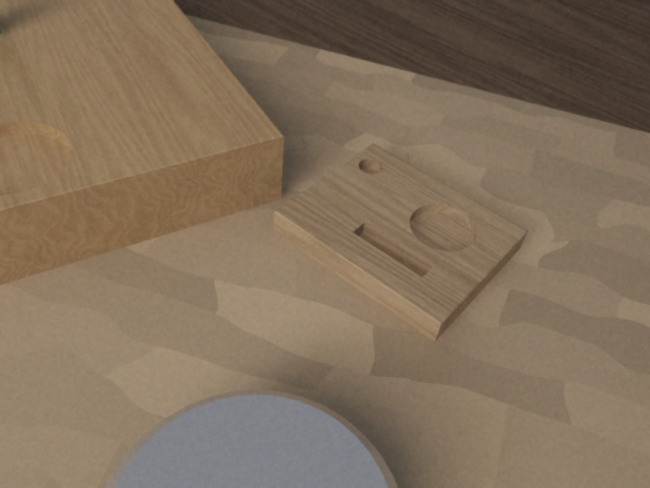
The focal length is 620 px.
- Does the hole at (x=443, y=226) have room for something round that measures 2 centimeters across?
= yes
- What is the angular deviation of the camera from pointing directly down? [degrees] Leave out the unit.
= 44
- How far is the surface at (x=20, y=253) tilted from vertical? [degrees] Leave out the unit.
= 0
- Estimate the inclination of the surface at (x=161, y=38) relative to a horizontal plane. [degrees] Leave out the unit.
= 0
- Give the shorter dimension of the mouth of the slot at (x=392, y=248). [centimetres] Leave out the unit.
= 1
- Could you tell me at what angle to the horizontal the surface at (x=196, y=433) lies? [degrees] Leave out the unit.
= 0
